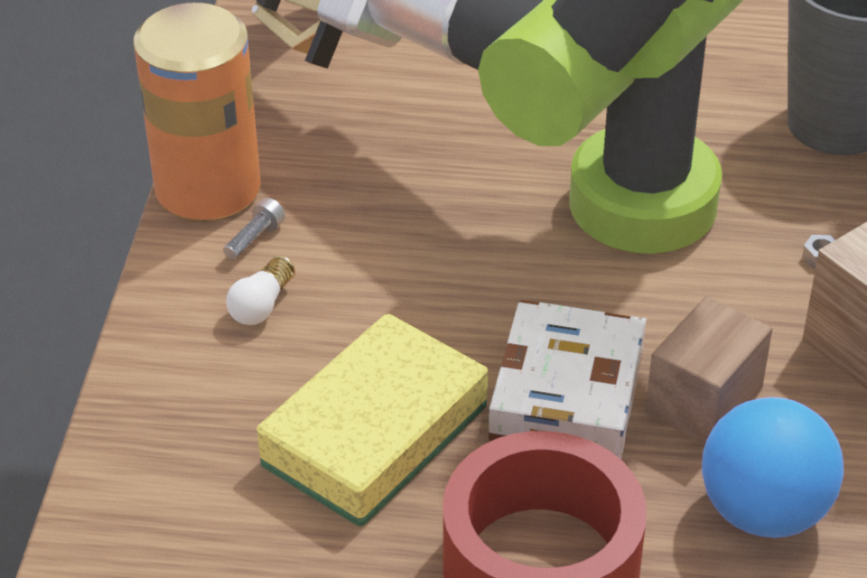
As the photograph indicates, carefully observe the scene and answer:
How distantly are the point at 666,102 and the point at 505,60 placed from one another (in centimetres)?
10.3

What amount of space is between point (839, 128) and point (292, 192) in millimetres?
347

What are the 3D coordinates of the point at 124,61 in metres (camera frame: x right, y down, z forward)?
(-0.411, -0.302, 2.489)

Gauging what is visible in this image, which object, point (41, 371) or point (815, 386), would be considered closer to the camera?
point (815, 386)

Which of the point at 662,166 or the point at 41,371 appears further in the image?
the point at 41,371

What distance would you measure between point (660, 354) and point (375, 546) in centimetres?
18.4

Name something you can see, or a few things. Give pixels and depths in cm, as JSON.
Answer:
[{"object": "box", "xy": [568, 374], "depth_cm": 102.2}, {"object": "ball", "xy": [772, 467], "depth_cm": 92.6}]

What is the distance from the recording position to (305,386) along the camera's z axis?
1011 mm

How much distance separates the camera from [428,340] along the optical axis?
103.6cm

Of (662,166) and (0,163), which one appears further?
(0,163)

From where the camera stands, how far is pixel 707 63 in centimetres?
126.9

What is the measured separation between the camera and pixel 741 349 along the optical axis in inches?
39.58

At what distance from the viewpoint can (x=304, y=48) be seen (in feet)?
3.885

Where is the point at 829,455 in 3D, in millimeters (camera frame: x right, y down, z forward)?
(198, 83, 936)

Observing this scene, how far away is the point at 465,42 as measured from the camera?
1.076 metres

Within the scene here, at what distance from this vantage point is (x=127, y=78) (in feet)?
8.080

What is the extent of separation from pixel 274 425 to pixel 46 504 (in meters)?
0.128

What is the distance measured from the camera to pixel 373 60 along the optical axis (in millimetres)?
1273
